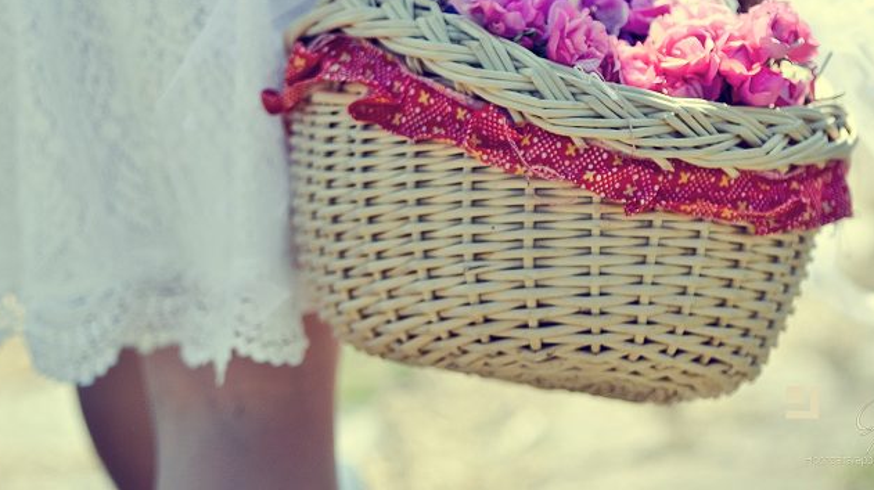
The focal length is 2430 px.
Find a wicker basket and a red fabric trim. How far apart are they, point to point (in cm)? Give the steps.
Wicker basket: at (545, 236), depth ≈ 110.2 cm
Red fabric trim: at (553, 150), depth ≈ 108.5 cm
Difference across the image ≈ 4.0 cm
Depth difference = 110.2 − 108.5 = 1.7 cm
Total distance = √(difference across the image² + depth difference²) = √(4.0² + 1.7²) = 4.3 cm
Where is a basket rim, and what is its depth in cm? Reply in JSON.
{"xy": [578, 90], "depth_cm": 108.1}
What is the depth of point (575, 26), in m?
1.118
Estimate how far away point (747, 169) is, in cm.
109.2
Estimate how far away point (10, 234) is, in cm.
126.3
